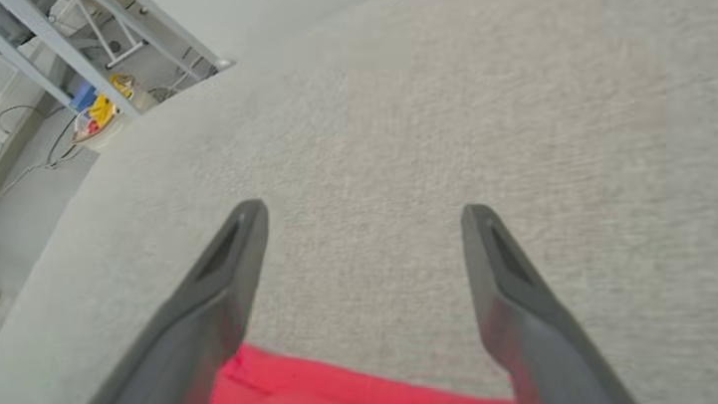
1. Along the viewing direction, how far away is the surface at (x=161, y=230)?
approx. 38.5 cm
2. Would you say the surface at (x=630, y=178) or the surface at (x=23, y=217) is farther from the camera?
the surface at (x=23, y=217)
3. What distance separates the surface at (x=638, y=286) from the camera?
approx. 16.2 cm
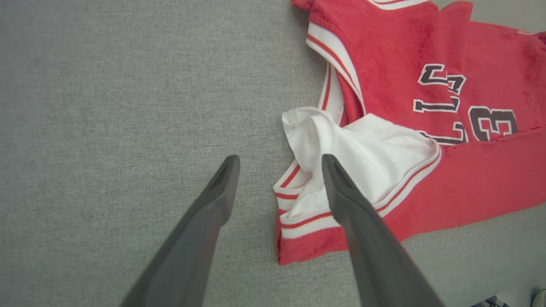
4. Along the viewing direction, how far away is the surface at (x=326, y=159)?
approx. 10.0 cm
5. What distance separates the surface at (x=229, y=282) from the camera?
approx. 14.7 cm
